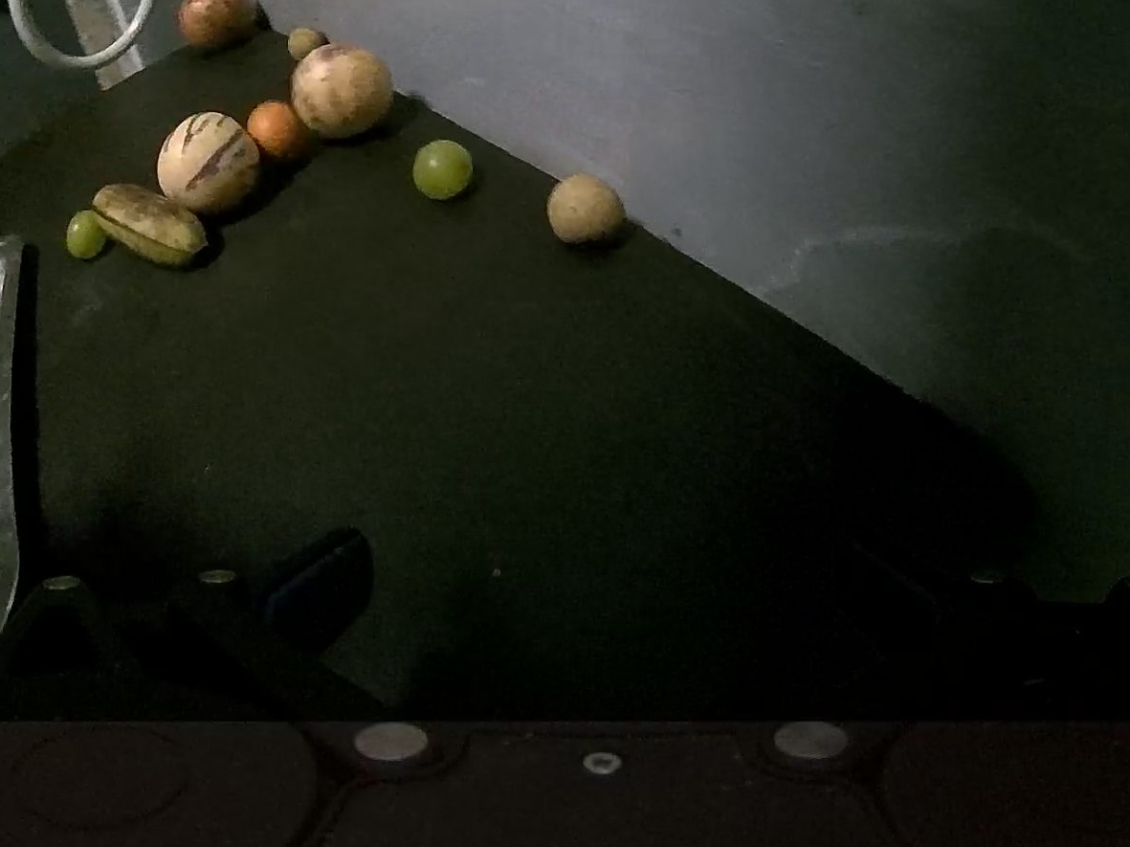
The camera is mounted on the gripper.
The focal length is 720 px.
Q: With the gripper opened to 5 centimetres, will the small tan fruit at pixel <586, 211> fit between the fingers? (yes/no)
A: yes
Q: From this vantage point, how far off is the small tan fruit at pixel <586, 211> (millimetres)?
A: 261 millimetres
